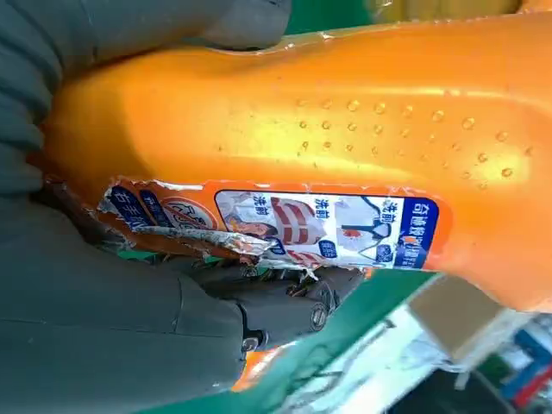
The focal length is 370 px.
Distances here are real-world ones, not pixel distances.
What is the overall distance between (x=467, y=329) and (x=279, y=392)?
1.182ft

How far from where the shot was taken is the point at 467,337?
2.108ft

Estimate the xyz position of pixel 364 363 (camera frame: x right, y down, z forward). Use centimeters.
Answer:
(17.7, 31.4, 73.4)

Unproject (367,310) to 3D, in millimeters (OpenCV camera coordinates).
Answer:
(162, 183, 648)

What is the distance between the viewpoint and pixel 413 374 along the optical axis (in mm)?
1014

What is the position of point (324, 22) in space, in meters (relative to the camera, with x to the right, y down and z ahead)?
(0.040, -0.150, 0.302)

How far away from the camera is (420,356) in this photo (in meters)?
0.943

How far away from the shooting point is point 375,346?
0.720 meters

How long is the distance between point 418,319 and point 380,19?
56.5cm

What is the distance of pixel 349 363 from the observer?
716 mm

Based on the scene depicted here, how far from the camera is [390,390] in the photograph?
0.997 m

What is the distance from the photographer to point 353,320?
0.649 metres

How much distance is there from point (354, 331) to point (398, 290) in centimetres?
11.1

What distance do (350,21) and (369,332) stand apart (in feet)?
1.868

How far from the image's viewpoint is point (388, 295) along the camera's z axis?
650mm

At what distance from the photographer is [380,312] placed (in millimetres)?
677
